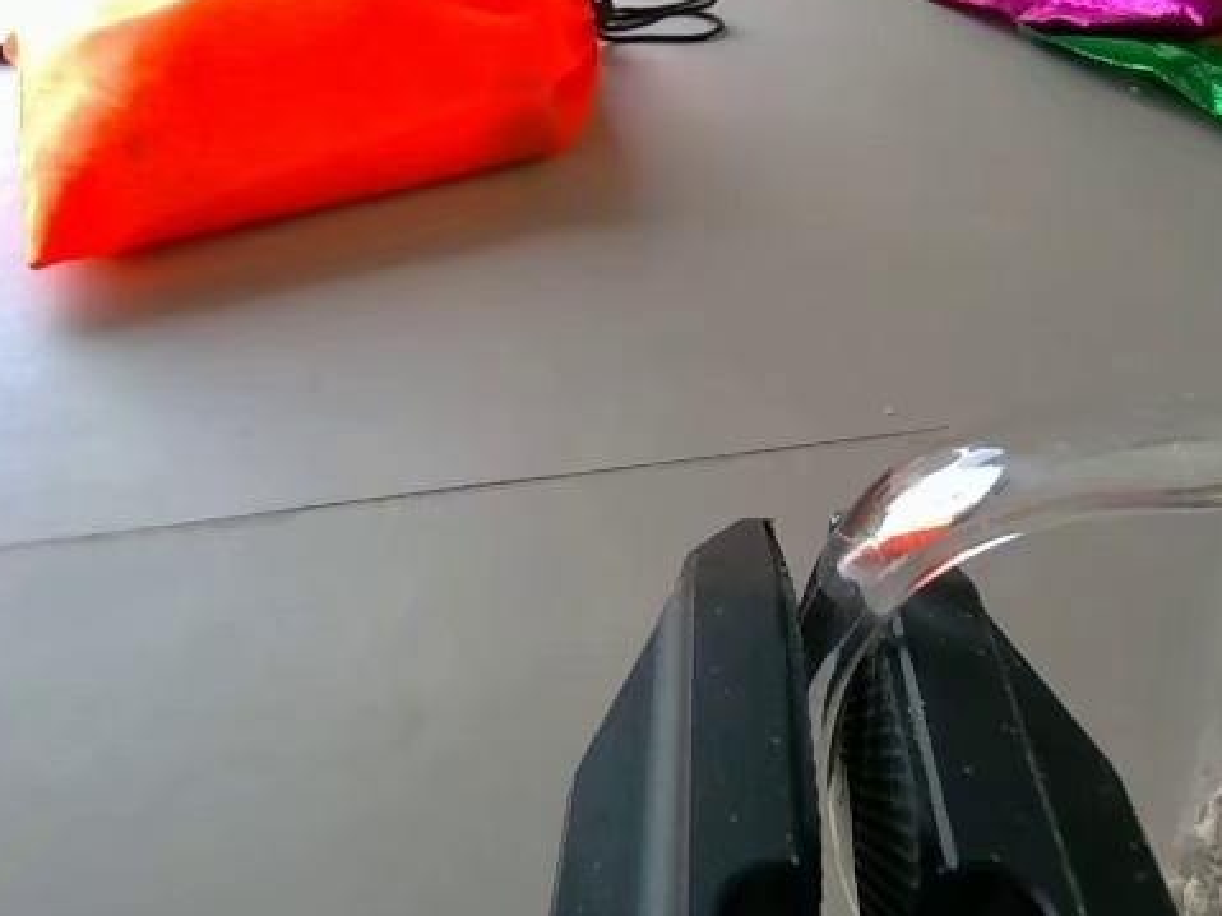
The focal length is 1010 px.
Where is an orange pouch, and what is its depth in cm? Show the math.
Location: (412, 47)
Endpoints: (23, 128), (588, 1)
Size in the image = √((588 - 23)² + (128 - 1)²) = 579 px
Actual size ≈ 15.8 cm
Distance from the camera = focal length · actual size / size in the image = 1010 · 15.8 / 579 = 27.6 cm
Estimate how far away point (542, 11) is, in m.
0.29
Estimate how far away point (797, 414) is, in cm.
22.7
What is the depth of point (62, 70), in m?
0.25
